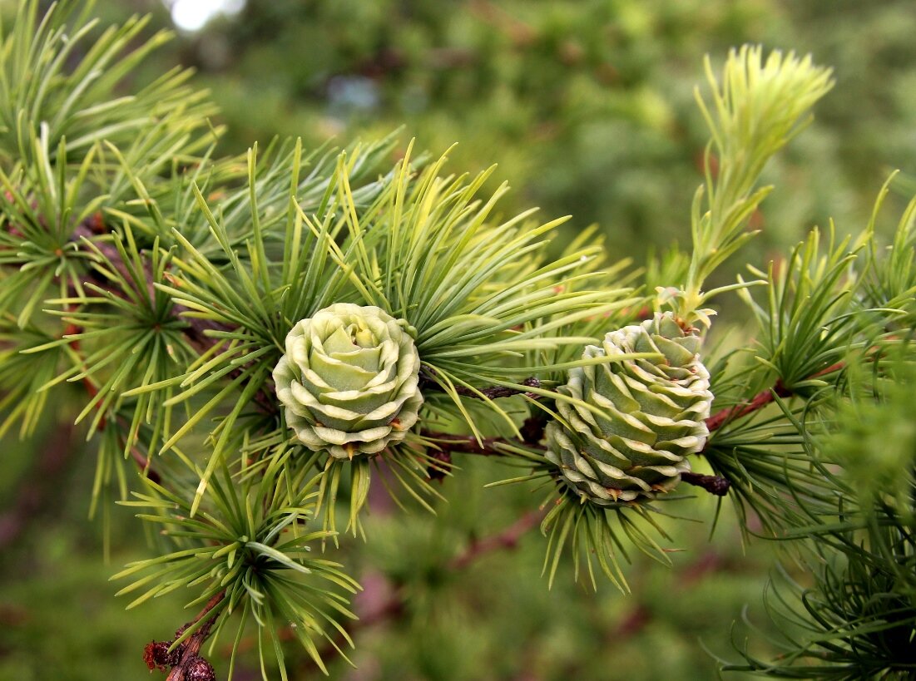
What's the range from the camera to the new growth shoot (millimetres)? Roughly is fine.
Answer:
144
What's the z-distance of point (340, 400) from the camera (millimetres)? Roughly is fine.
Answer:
126
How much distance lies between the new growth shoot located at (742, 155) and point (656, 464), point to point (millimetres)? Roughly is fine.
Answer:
49
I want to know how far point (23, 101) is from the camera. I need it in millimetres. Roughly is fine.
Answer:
176
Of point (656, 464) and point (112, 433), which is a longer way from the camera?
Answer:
point (112, 433)
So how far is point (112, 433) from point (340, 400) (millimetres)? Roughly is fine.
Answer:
68
